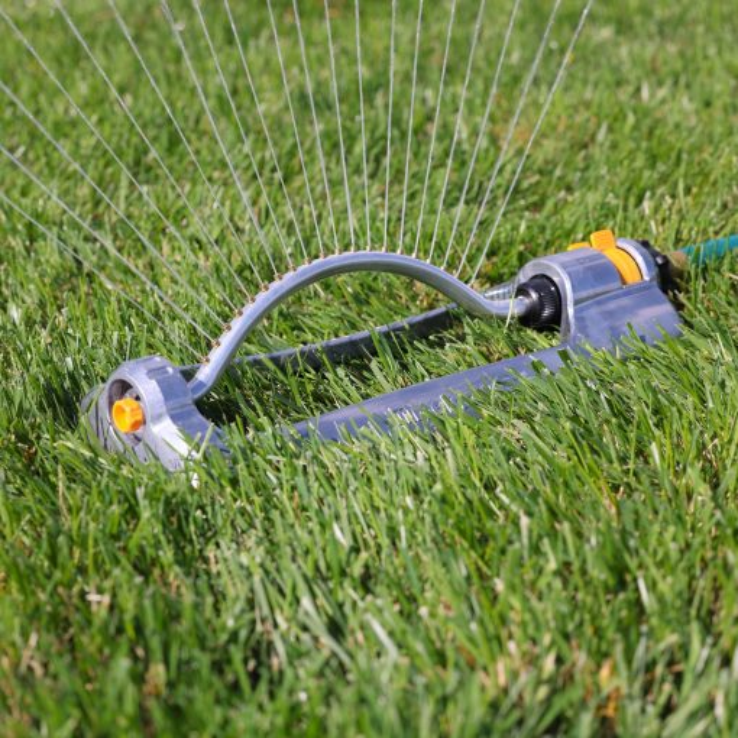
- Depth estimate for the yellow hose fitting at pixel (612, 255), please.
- Approximately 52.9 in.
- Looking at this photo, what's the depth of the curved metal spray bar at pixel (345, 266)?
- Approximately 48.8 in.
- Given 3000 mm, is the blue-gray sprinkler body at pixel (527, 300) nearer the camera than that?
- Yes.
